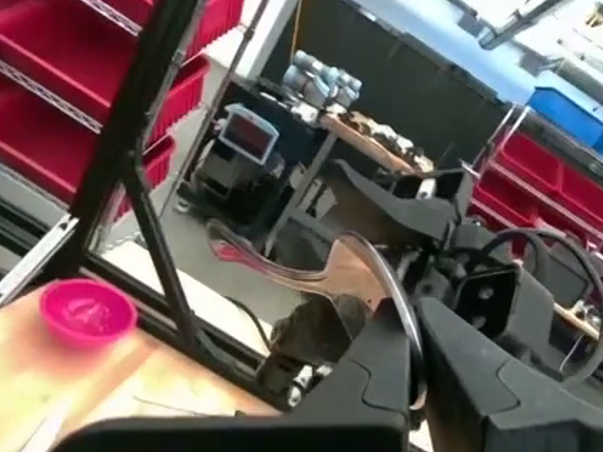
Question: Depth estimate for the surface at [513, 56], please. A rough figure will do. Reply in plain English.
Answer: The distance from the camera to the surface at [513, 56] is 3.8m.

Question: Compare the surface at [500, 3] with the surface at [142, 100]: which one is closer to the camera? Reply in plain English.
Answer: Between the surface at [500, 3] and the surface at [142, 100], the one that comes first in depth is the surface at [142, 100].

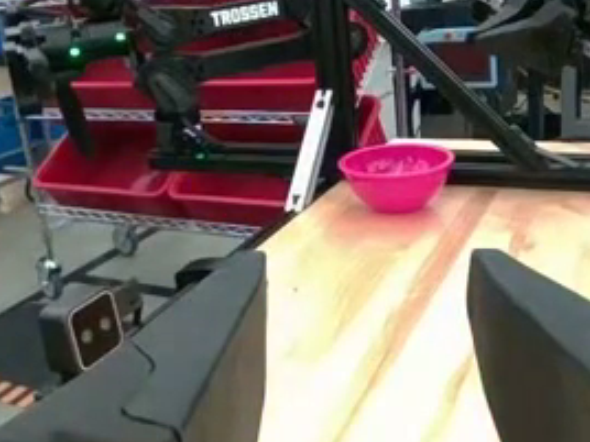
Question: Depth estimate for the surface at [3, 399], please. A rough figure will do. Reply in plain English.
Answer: The distance from the camera to the surface at [3, 399] is 2.1m.

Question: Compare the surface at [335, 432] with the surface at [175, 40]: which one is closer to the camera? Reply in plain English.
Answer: Between the surface at [335, 432] and the surface at [175, 40], the one that comes first in depth is the surface at [335, 432].

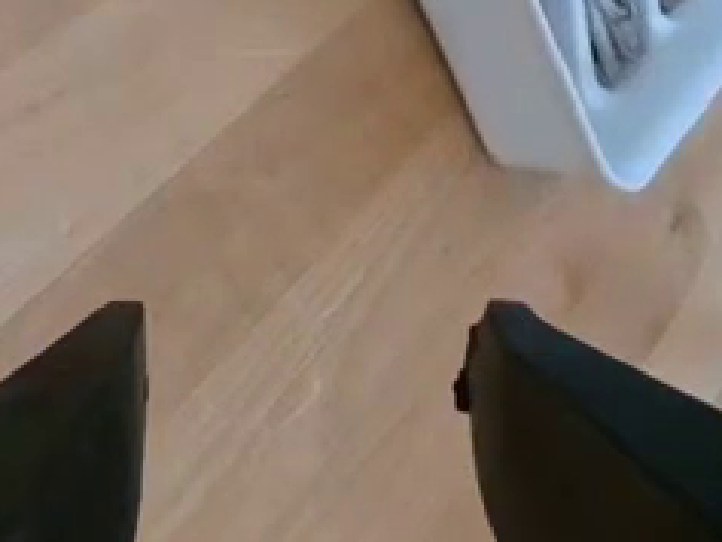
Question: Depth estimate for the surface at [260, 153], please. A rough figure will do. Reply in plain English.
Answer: The distance from the camera to the surface at [260, 153] is 0.3m.

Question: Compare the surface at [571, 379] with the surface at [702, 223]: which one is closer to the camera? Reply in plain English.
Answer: Between the surface at [571, 379] and the surface at [702, 223], the one that comes first in depth is the surface at [571, 379].

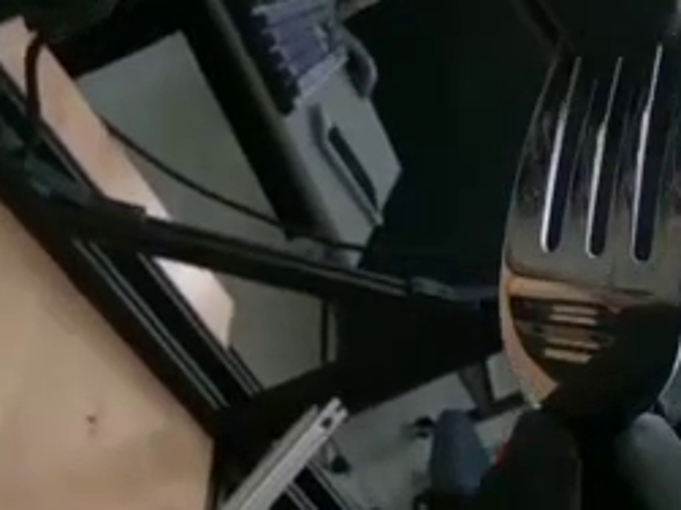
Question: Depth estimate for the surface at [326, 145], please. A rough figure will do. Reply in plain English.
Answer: The distance from the camera to the surface at [326, 145] is 1.1m.

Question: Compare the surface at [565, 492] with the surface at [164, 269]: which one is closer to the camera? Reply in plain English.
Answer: Between the surface at [565, 492] and the surface at [164, 269], the one that comes first in depth is the surface at [565, 492].

